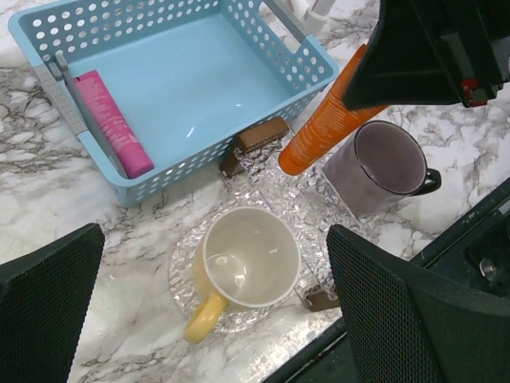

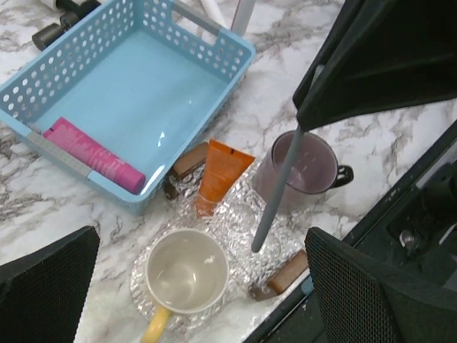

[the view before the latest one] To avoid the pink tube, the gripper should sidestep right.
